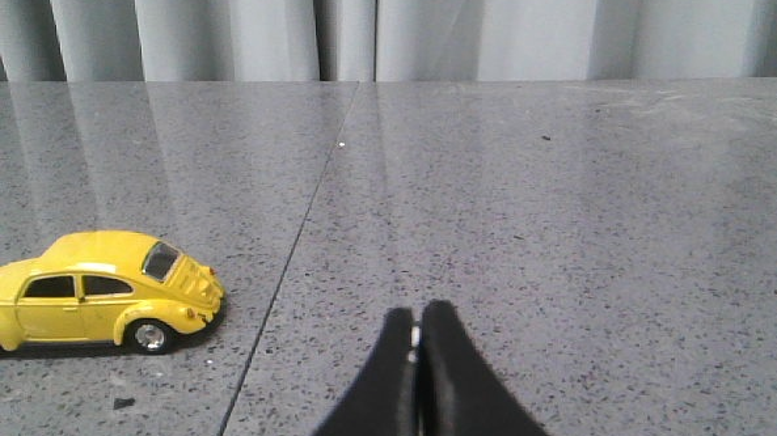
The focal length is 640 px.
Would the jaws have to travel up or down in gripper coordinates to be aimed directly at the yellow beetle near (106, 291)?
To aim directly at the yellow beetle near (106, 291), the end effector must shift, in its own frame, down.

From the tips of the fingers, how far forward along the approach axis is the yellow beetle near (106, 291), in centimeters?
Approximately 13.1cm.

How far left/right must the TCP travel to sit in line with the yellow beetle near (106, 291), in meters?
For the yellow beetle near (106, 291): 0.129m to the left.

